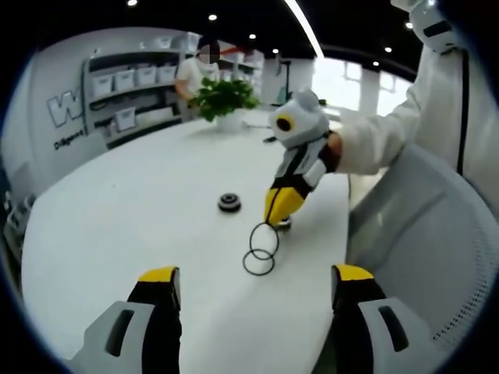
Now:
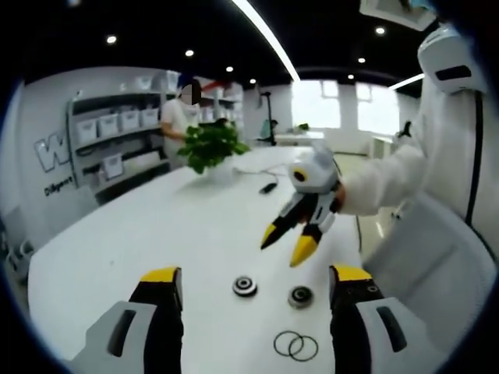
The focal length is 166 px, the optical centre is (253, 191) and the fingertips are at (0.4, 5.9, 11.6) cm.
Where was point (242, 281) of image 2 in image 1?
[227, 196]
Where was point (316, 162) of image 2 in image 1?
[301, 105]
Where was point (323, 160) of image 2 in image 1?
[308, 102]
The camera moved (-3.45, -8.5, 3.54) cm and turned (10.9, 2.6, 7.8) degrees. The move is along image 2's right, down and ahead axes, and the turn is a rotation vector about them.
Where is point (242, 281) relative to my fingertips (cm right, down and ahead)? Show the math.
Match in image 1: (227, 196)
Lens distortion: too large to triangulate
Estimated depth ≈ 26.6 cm
Right of the camera ≈ -2.0 cm
Down from the camera ≈ 16.1 cm
Offset = (right, down, depth) − fingertips = (-2.0, 16.1, 26.6) − (0.4, 5.9, 11.6) = (-2.4, 10.2, 15.0) cm
Between the fingers? no
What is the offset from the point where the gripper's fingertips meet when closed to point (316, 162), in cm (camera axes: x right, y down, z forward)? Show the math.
Match in image 1: (301, 105)
Lens distortion: too large to triangulate
Estimated depth ≈ 24.4 cm
Right of the camera ≈ 10.0 cm
Down from the camera ≈ -4.6 cm
Offset = (right, down, depth) − fingertips = (10.0, -4.6, 24.4) − (0.4, 5.9, 11.6) = (9.6, -10.5, 12.8) cm
Between the fingers? no
